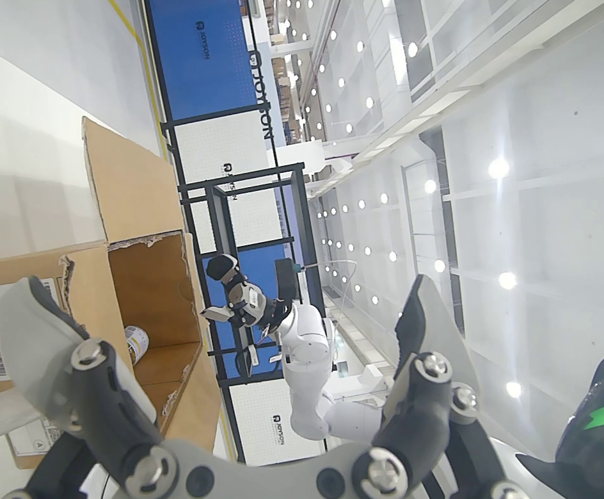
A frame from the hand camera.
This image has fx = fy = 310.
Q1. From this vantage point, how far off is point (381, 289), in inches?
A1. I'd estimate 273.5 inches.

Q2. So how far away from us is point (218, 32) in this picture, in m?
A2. Around 3.195 metres.

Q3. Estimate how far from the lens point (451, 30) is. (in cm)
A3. Close to 434.2 centimetres.

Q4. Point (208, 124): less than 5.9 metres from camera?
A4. Yes.

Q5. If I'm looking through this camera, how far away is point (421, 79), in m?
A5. 5.036 metres or so.

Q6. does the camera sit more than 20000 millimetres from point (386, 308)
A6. No.

